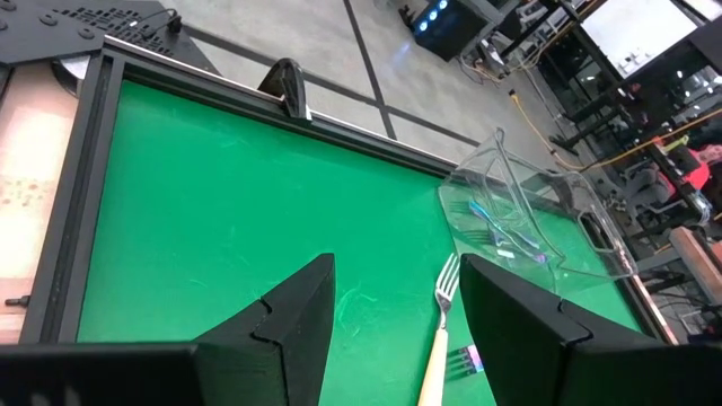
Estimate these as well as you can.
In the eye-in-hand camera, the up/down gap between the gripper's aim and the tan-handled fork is 15.1 cm down.
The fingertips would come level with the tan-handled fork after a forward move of 24.0 cm.
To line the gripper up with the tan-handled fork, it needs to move 7.6 cm to the right.
